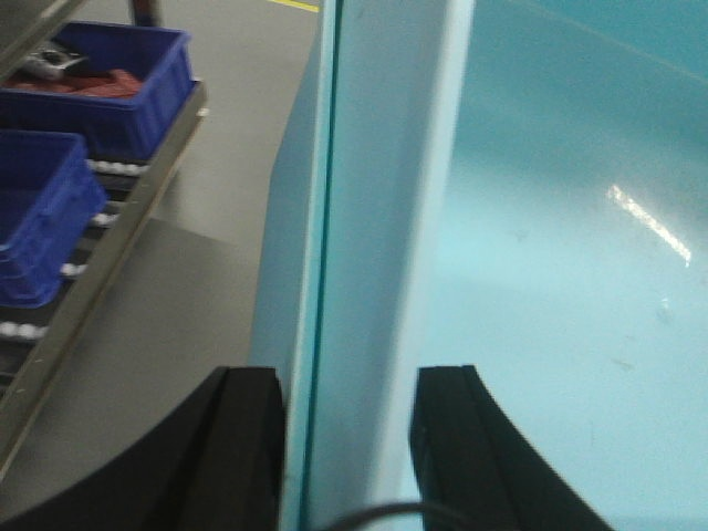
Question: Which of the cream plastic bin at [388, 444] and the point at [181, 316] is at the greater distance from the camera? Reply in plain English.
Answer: There isn't a cream plastic bin in this view.

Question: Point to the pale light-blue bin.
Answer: [553, 221]

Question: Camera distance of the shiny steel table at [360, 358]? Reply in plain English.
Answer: This image doesn't seem to have a shiny steel table in it.

